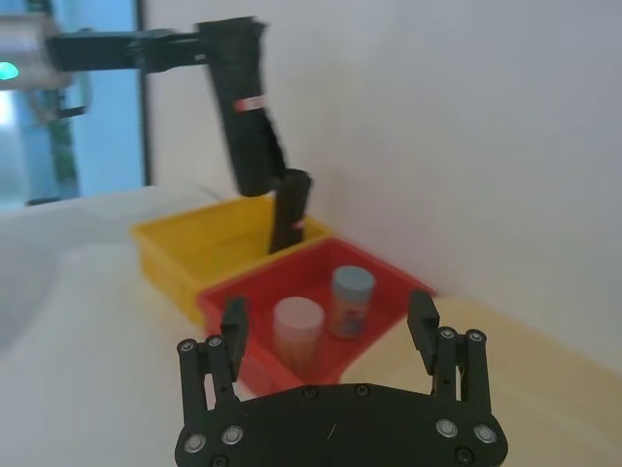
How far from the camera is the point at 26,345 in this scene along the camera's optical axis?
409 mm

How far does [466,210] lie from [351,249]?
16.7cm

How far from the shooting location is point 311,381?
0.42 meters

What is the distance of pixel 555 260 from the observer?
406 mm

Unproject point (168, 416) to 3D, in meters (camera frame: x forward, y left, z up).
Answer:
(0.361, 0.138, -0.176)

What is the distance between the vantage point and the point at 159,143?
94.4cm

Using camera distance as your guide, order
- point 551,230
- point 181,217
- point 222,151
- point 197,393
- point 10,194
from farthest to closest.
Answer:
1. point 10,194
2. point 222,151
3. point 181,217
4. point 551,230
5. point 197,393

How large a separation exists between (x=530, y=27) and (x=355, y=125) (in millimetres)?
230

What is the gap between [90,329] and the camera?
0.44 metres

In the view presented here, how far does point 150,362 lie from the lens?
41.1 centimetres

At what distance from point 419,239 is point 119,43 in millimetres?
395

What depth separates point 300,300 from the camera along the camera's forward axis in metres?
0.41

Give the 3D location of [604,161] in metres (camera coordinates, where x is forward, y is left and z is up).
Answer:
(0.351, -0.271, 0.067)

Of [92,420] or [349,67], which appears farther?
[349,67]

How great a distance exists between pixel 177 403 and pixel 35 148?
2387 millimetres

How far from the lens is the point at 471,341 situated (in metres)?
0.15

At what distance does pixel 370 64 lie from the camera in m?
0.49

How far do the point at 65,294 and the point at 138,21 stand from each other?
0.67m

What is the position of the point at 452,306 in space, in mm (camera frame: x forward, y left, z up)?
(455, -167, -89)

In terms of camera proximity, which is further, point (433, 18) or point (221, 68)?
point (433, 18)

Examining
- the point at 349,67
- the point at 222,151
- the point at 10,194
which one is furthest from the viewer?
the point at 10,194

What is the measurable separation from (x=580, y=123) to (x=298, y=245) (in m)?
0.35

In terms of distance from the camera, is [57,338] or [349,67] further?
[349,67]
